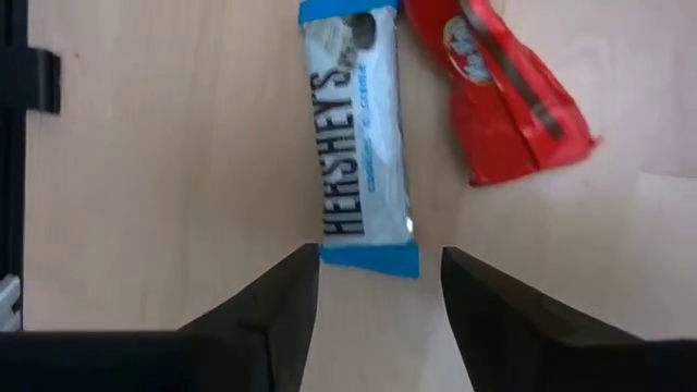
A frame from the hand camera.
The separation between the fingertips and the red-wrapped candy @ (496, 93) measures 0.06 m.
